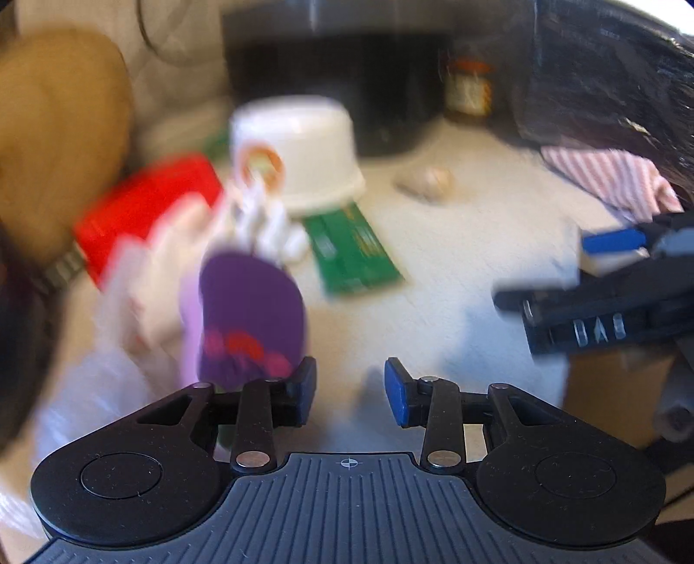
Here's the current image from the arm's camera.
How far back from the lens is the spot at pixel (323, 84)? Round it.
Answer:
That's 32 centimeters.
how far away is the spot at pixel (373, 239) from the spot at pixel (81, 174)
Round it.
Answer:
Close to 34 centimeters.
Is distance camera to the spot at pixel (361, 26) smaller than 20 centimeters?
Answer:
nope
